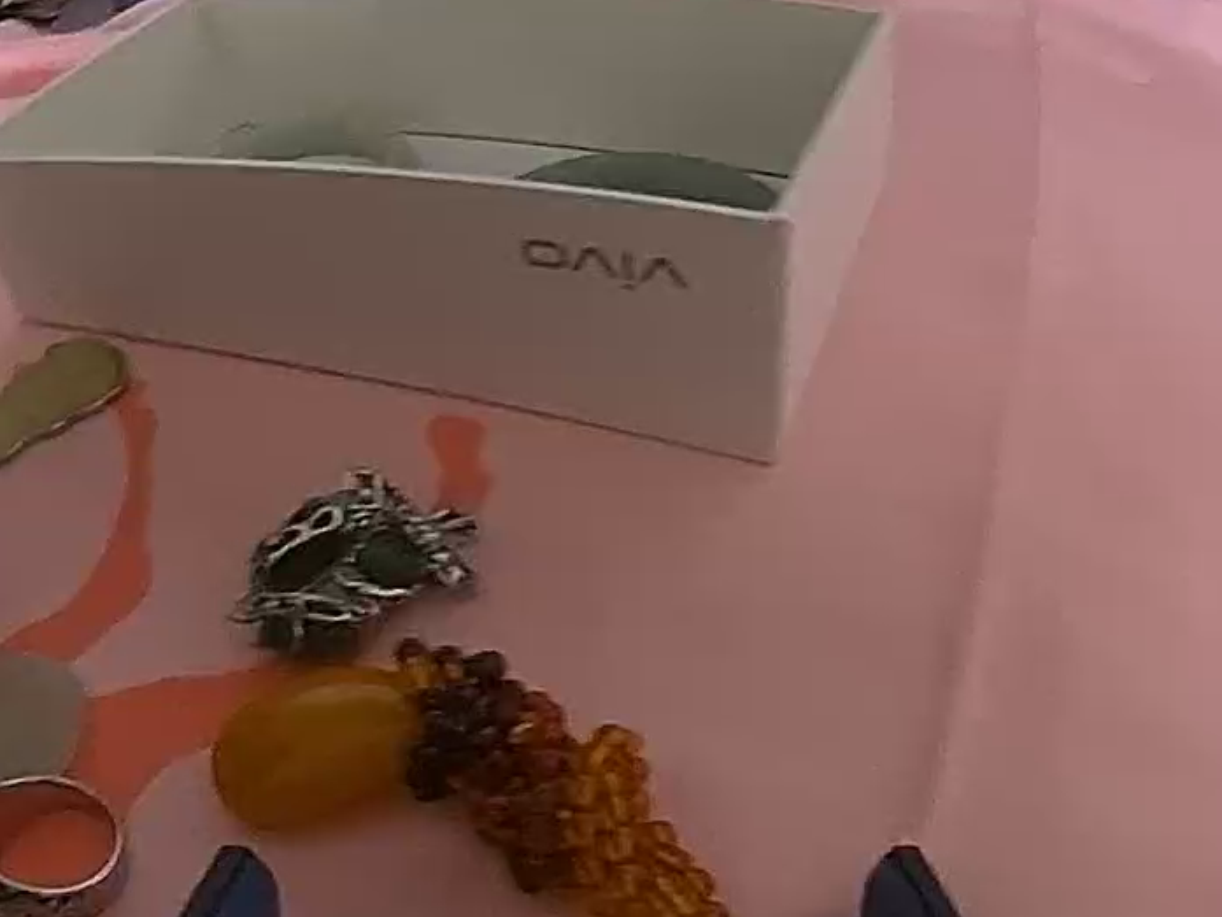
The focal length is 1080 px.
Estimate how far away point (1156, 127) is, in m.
0.235
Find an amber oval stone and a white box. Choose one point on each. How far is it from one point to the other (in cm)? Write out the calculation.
Amber oval stone: at (316, 746), depth ≈ 13.2 cm
White box: at (121, 207), depth ≈ 18.7 cm
Offset across the image ≈ 10.9 cm
Depth offset = 18.7 - 13.2 = 5.5 cm
Distance = √(offset across the image² + depth offset²) = √(10.9² + 5.5²) = 12.2 cm
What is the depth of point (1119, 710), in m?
0.135
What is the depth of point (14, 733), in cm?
15.3
